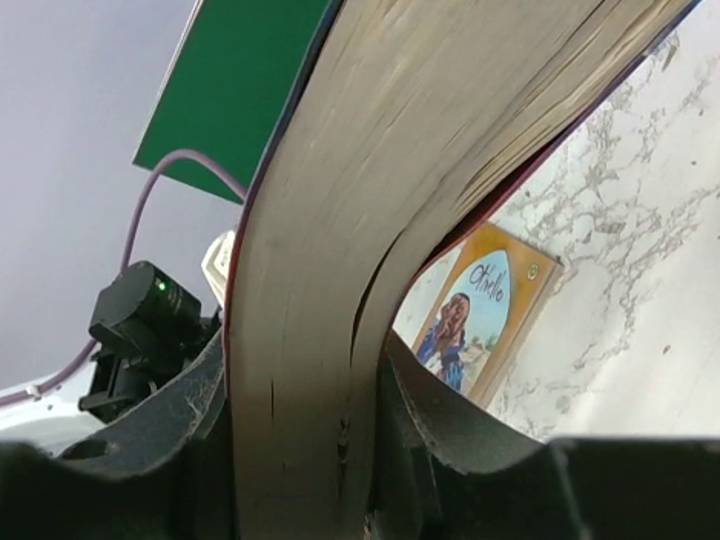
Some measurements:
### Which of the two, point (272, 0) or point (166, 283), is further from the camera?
point (272, 0)

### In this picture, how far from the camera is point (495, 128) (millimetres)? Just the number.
77

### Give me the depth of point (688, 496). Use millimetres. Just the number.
34

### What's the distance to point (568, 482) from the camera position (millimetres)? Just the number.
34

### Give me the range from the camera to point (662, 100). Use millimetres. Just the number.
452

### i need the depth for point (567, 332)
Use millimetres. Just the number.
464

